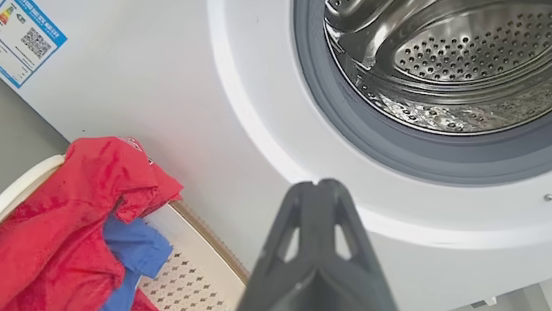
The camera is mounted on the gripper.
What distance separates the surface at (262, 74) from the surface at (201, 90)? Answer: 6.6 centimeters
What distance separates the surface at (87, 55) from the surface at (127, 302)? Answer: 26.1 centimeters
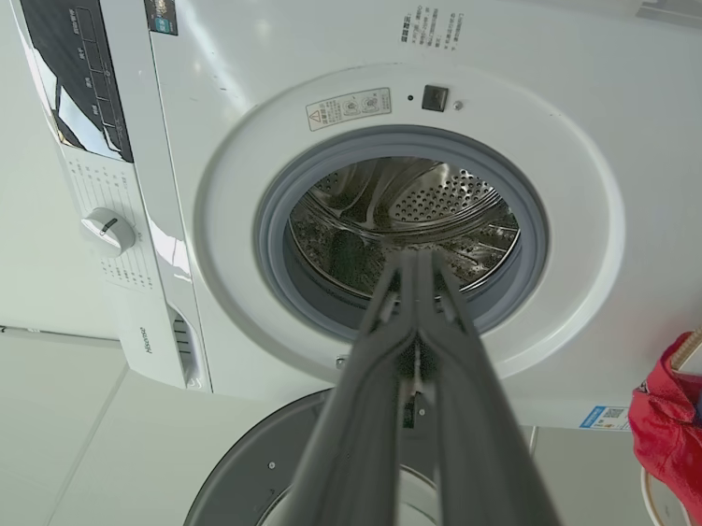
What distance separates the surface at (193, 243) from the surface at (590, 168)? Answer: 43.3 centimeters
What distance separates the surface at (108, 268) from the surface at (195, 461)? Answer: 95.5 centimeters
